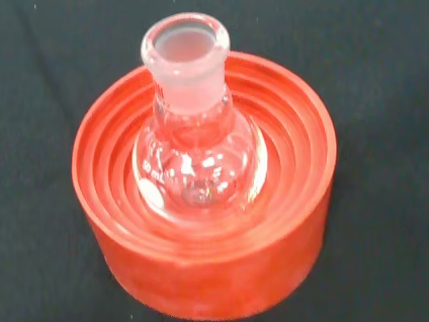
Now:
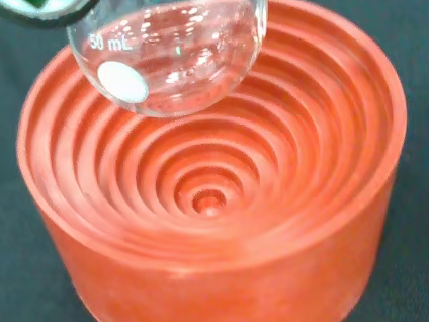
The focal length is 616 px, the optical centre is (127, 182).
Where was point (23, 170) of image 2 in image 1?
[76, 189]
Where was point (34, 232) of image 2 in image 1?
[76, 221]
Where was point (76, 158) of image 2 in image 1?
[110, 176]
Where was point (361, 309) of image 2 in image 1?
[309, 282]
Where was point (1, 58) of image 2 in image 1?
[42, 75]
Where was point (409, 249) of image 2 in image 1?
[346, 239]
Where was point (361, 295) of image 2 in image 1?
[309, 272]
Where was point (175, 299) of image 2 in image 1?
[178, 278]
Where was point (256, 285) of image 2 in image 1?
[231, 271]
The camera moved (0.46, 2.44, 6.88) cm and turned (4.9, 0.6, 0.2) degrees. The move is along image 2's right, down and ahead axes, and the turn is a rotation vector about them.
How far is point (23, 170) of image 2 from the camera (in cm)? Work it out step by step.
Same point in image 1: (76, 189)
Lens distortion: small
With the camera's turn undone = (76, 189) rotated by (-4.9, -0.6, -0.2) degrees = (69, 242)
Parallax in y = 242 - 170 = 72 px
Pixels from centre = 242 - 182 = 60 px
Depth = (focal length · move down - pixels from centre · move ahead) / parallax = (616 · 2.44 - 60 · 6.88) / 72 = (1503.04 - 412.8) / 72 = 1090.24 / 72 = 15.1 cm
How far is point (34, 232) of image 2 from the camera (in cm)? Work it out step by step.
Same point in image 1: (76, 221)
Lens distortion: small
With the camera's turn undone = (76, 221) rotated by (-4.9, -0.6, -0.2) degrees = (69, 275)
Parallax in y = 275 - 232 = 43 px
Pixels from centre = 275 - 182 = 93 px
Depth = (focal length · move down - pixels from centre · move ahead) / parallax = (616 · 2.44 - 93 · 6.88) / 43 = (1503.04 - 639.84) / 43 = 863.2 / 43 = 20.1 cm
